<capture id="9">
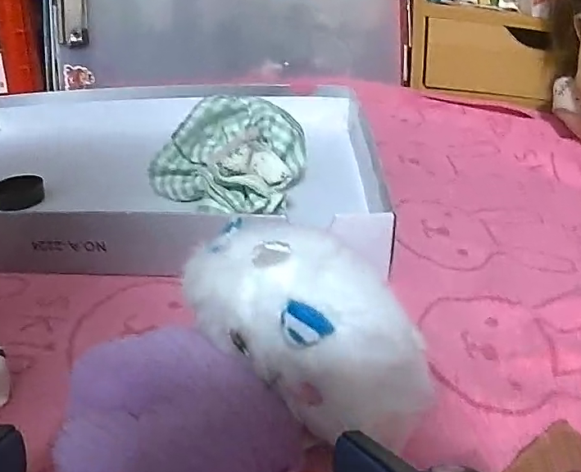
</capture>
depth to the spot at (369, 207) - 342 millimeters
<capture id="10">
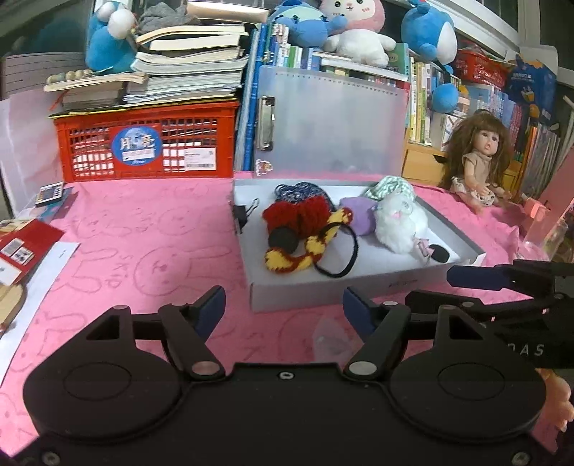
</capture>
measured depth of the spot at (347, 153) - 525 millimeters
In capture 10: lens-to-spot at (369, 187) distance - 452 millimeters
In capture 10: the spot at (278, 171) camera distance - 492 millimeters
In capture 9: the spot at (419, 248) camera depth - 312 millimeters
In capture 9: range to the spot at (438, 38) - 560 millimeters
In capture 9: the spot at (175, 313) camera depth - 257 millimeters
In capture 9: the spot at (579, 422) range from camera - 204 millimeters
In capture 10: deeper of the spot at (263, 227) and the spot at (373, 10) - The spot at (373, 10)
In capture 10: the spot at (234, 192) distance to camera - 361 millimeters
